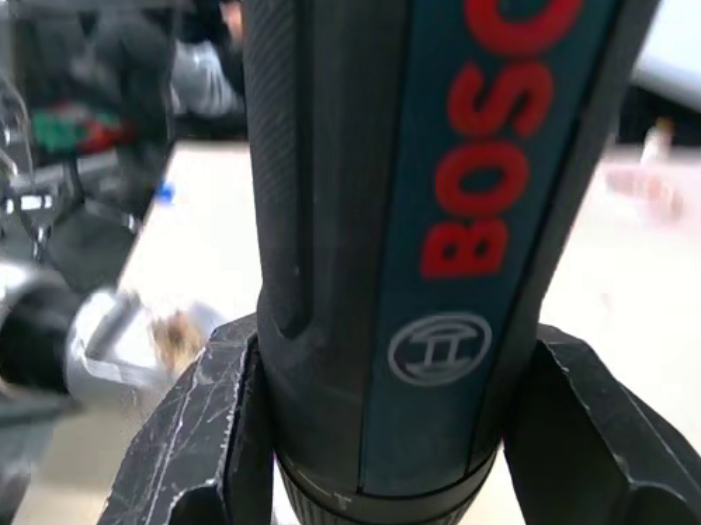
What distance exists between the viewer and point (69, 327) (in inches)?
10.55

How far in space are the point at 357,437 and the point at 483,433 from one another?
0.061 ft

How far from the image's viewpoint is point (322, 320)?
61mm

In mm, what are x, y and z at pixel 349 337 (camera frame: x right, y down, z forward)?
(0, 8, 60)

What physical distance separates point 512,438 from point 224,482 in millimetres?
47

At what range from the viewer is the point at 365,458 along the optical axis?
7.2cm

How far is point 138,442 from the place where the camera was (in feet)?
0.21

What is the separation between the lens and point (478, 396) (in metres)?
0.07

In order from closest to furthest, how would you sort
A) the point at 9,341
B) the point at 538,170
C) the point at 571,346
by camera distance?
the point at 538,170 → the point at 571,346 → the point at 9,341

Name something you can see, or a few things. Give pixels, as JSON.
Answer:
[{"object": "barrel", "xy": [403, 202]}]

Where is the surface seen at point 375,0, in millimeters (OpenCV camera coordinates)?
(2, -22, 46)

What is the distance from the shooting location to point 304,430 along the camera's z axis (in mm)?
73

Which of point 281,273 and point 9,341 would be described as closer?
point 281,273

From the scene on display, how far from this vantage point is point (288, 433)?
0.250 ft

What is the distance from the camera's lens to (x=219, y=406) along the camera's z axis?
0.07 meters

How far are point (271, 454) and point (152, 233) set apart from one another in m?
0.50

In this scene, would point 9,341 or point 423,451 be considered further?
point 9,341

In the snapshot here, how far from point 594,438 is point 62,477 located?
32.5 cm
